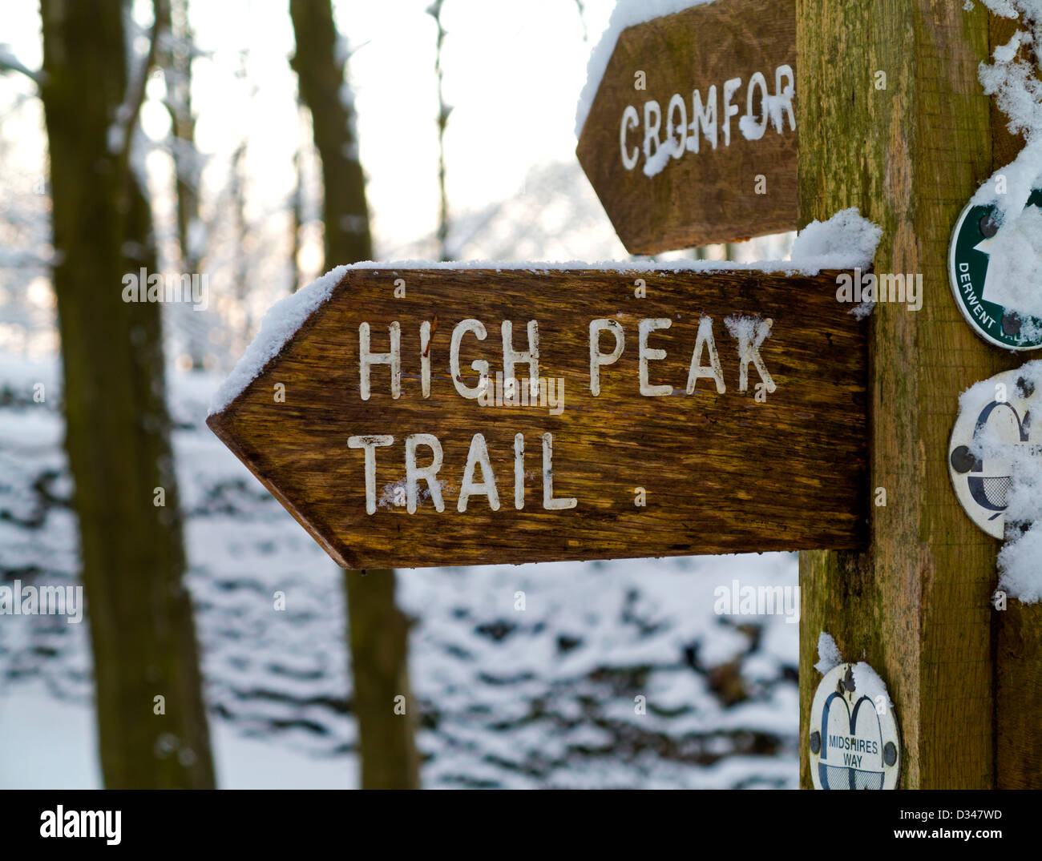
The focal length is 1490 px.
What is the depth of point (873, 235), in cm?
86.9
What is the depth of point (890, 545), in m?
0.856
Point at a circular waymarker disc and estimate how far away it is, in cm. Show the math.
Position in the image: (853, 733)
Edges: (843, 663), (861, 788)
Span in pixels = √((861 − 843)² + (788 − 663)²) = 126 px
True span ≈ 7.4 cm
Depth = focal length × true span ÷ span in pixels = 1490 × 7.4 ÷ 126 = 87.5 cm
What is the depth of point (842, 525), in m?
0.865
